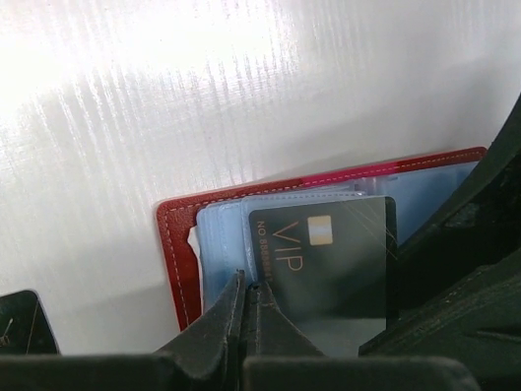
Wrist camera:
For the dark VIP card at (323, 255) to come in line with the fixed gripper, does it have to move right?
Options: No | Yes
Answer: No
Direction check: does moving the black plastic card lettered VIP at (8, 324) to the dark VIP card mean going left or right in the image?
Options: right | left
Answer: right
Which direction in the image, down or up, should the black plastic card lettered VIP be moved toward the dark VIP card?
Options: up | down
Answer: up
